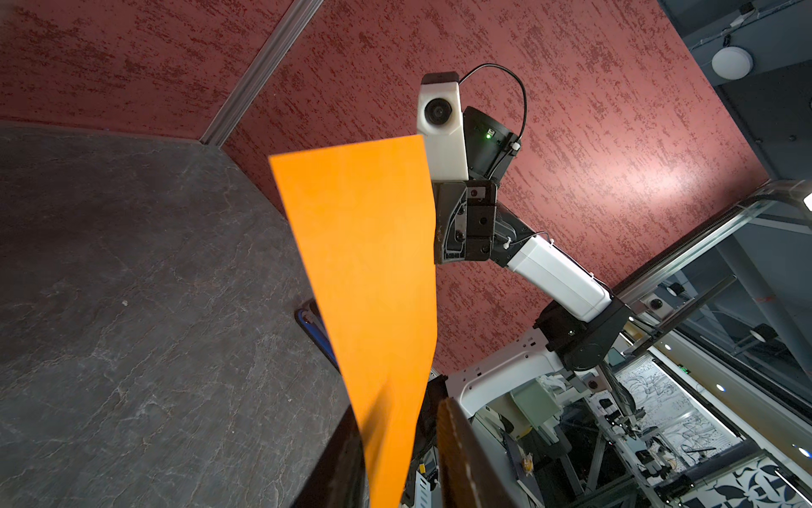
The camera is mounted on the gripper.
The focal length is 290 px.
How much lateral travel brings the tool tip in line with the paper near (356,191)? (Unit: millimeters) Estimate: 12 millimeters to the left.
